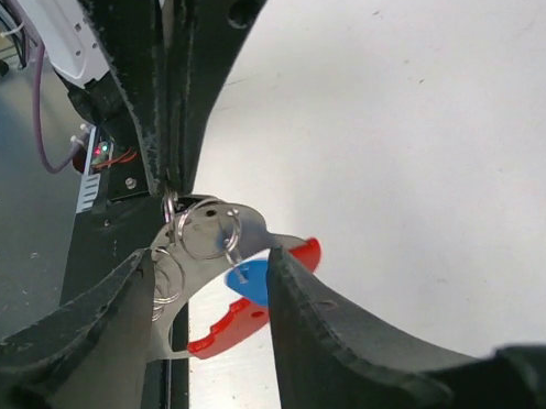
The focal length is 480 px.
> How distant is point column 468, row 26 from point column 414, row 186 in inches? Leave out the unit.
8.6
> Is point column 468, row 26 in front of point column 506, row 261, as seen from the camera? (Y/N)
N
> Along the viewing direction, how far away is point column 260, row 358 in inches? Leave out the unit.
16.4
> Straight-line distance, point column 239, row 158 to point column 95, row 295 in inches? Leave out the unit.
17.7
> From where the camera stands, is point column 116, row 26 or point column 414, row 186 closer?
point column 116, row 26
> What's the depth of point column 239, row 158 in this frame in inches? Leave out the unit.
21.3
